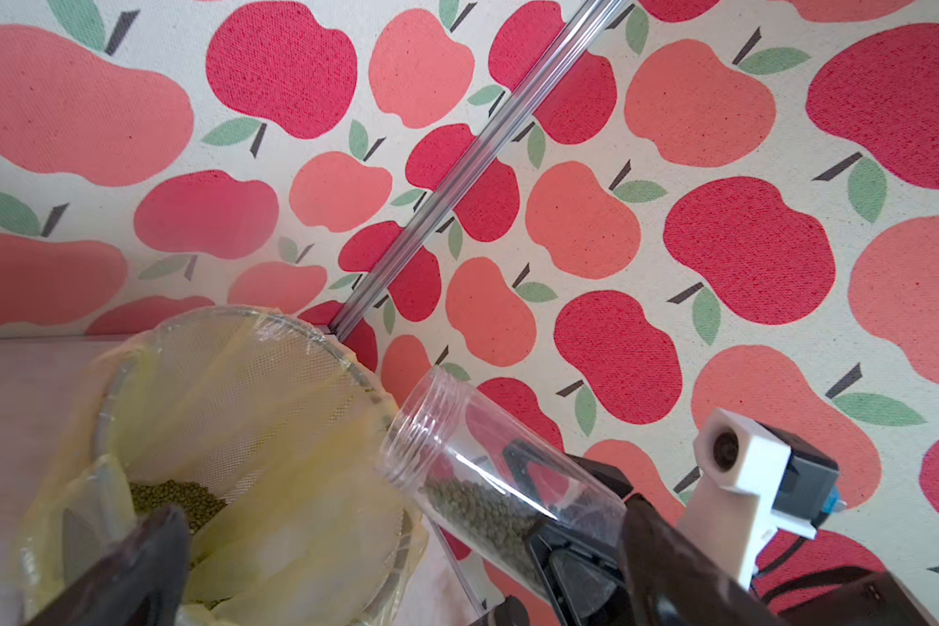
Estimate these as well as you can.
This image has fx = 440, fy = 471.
Is the tall slim jar at pixel (454, 443) to the gripper's left or to its right? Tell me briefly. -> Right, as far as I can tell.
remaining gripper advance to the mung beans at pixel (482, 512)? Answer in a sentence. -> It's 7.5 centimeters.
Do I correct left or right to get aligned with the mung beans at pixel (482, 512)? Answer in a sentence. -> For the mung beans at pixel (482, 512), it's right.
What distance separates the tall slim jar at pixel (454, 443) from the camera? Answer in a sentence. -> It's about 20.9 centimeters away.
